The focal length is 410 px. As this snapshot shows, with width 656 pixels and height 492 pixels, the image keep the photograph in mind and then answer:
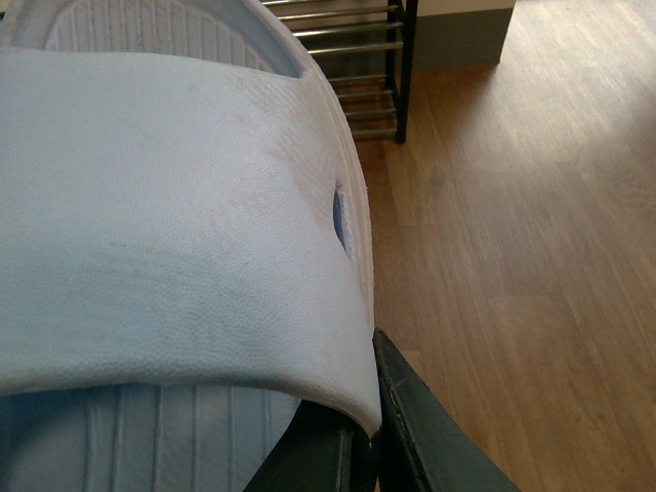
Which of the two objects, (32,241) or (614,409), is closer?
(32,241)

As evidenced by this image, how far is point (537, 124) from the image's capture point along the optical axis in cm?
82.5

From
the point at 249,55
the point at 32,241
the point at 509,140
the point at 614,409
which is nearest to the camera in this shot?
the point at 32,241

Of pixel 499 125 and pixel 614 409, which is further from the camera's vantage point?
pixel 499 125

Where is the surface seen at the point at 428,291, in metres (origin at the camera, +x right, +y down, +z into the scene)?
(0.151, 0.061, 0.613)

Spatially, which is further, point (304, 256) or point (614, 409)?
point (614, 409)

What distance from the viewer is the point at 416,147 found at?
0.798 metres

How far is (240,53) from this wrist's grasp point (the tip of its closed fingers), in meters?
0.084

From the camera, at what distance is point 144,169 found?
0.063m

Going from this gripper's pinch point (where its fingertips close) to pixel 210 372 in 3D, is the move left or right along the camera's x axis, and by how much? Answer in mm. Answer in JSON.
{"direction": "left", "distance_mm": 24}

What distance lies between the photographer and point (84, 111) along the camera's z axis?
7.0cm

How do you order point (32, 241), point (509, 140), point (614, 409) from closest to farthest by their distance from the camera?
1. point (32, 241)
2. point (614, 409)
3. point (509, 140)

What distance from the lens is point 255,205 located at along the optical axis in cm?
6.6

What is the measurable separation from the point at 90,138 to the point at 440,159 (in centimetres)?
76.6

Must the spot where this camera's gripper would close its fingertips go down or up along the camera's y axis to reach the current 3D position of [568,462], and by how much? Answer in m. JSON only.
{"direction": "down", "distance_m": 0.226}

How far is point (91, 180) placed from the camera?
0.202 ft

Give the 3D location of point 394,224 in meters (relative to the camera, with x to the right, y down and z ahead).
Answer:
(0.110, -0.044, 0.687)

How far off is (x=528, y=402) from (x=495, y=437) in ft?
0.213

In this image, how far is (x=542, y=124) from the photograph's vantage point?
0.824m

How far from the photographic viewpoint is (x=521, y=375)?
53.5cm

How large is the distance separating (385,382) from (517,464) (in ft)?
1.663

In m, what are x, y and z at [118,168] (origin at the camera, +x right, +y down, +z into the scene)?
(-0.033, -0.013, 0.063)

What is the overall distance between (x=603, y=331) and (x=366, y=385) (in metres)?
0.627

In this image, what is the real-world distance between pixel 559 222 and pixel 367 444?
720 millimetres

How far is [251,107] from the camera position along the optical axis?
7.7cm

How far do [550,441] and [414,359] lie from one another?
18.5 cm

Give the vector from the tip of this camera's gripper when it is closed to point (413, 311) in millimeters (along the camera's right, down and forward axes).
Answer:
(117, 65, 496)
